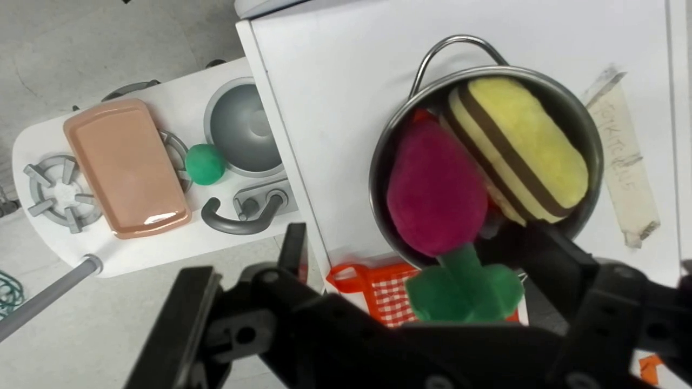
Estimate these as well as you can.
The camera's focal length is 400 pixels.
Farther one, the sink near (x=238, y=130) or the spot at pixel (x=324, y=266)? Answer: The sink near (x=238, y=130).
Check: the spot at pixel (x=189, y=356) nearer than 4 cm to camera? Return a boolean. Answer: False
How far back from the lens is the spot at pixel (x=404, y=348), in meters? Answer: 0.077 m.
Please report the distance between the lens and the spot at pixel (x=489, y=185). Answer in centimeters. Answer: 21.0 cm.
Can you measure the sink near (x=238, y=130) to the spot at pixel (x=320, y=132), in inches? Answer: 17.8 in.
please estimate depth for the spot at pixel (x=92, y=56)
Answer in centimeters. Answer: 108.0 cm.
